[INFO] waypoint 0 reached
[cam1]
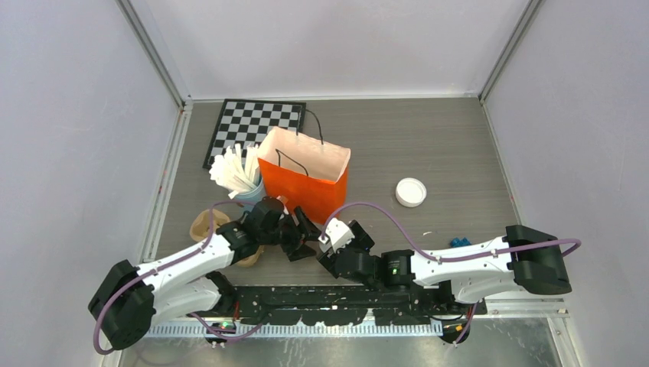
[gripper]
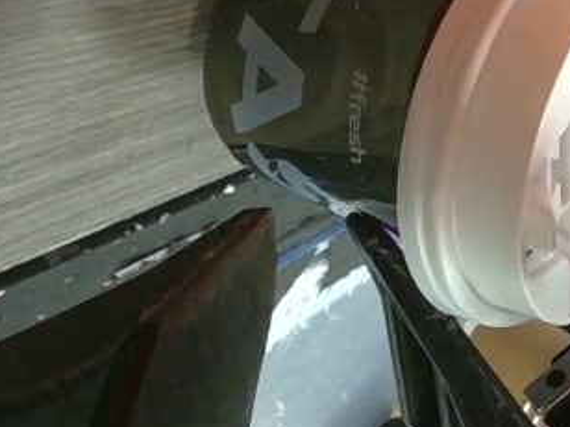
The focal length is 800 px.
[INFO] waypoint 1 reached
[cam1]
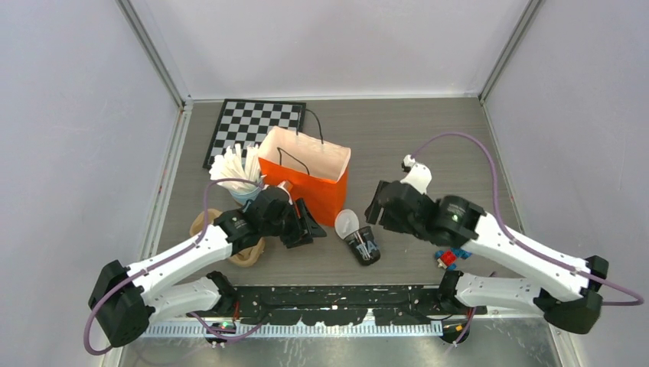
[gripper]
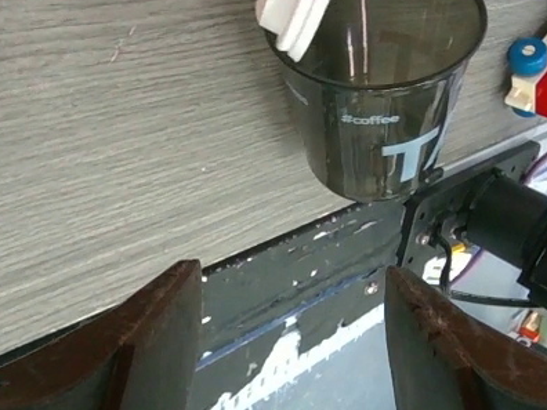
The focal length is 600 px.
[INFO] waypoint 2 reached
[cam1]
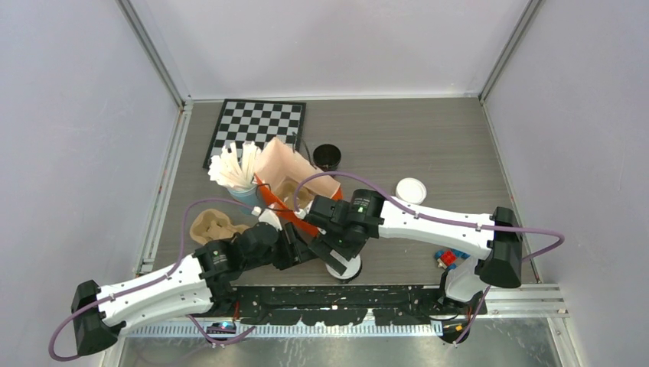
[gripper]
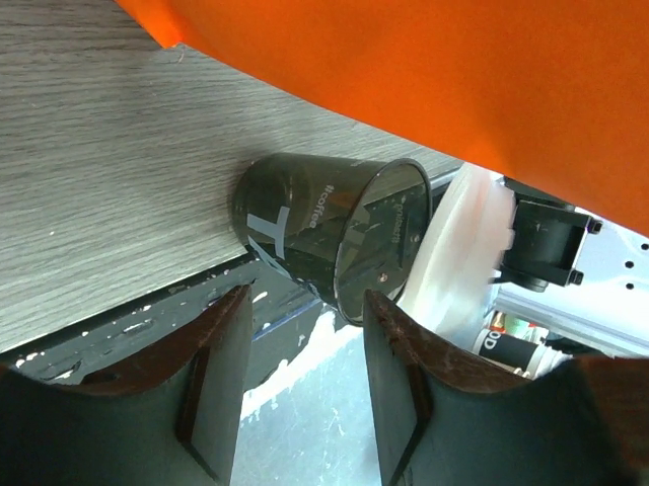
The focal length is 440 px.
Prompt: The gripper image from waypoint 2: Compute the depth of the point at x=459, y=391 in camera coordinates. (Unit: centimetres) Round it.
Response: roughly 6 centimeters

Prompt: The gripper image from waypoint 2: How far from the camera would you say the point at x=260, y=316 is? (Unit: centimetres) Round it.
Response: roughly 31 centimeters

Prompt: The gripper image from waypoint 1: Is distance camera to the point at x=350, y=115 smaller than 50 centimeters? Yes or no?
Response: yes

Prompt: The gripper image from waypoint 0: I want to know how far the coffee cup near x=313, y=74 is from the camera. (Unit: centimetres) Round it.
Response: roughly 17 centimeters

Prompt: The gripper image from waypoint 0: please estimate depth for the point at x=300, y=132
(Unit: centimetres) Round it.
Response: roughly 18 centimeters

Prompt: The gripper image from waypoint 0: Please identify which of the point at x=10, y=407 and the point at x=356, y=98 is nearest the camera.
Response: the point at x=10, y=407

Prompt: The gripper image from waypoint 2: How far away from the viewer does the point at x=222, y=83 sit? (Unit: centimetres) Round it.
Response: roughly 23 centimeters

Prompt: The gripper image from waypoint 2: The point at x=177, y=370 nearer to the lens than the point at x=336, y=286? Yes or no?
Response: yes

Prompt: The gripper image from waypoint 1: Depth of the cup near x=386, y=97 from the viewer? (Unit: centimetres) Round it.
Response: roughly 22 centimeters

